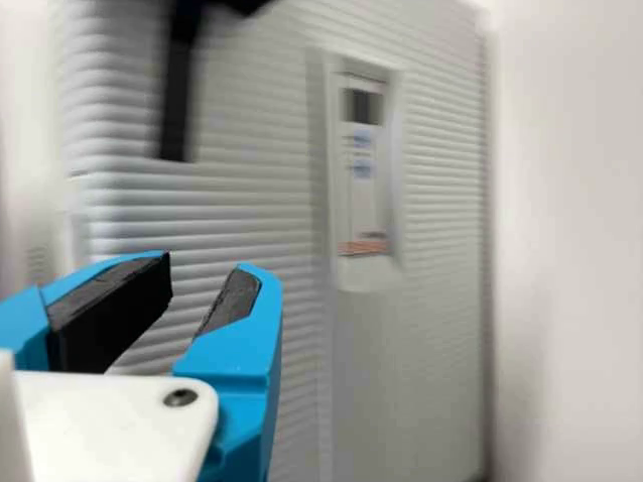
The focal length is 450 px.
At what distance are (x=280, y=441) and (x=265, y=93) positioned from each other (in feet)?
0.634

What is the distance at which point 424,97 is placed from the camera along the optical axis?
32.5cm

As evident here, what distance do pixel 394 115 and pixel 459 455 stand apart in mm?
279

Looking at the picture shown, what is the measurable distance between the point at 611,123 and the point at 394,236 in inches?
6.77

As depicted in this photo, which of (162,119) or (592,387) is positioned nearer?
(162,119)

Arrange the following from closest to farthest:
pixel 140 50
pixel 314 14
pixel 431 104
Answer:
1. pixel 140 50
2. pixel 314 14
3. pixel 431 104

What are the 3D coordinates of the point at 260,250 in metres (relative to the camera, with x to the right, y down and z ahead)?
(-0.033, 0.005, 0.245)

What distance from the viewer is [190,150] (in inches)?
8.62

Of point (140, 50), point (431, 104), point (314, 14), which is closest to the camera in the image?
point (140, 50)

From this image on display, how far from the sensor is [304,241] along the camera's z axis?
26.3 centimetres

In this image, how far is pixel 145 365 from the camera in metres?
0.212

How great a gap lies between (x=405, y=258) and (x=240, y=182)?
139mm

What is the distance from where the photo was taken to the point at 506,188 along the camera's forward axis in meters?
0.380

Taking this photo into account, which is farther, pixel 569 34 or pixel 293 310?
pixel 569 34

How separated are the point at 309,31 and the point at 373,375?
0.216 m

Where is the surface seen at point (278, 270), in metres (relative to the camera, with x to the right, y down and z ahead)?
(-0.024, 0.017, 0.252)

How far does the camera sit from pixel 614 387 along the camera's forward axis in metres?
0.331

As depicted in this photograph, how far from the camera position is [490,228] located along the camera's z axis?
0.393m

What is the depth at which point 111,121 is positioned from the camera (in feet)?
0.647

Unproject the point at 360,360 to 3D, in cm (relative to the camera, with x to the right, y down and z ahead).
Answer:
(2.5, 7.7, 29.4)

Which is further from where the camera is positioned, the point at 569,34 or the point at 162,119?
the point at 569,34

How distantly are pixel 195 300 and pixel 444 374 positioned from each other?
0.221 meters

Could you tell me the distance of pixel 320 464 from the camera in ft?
0.913
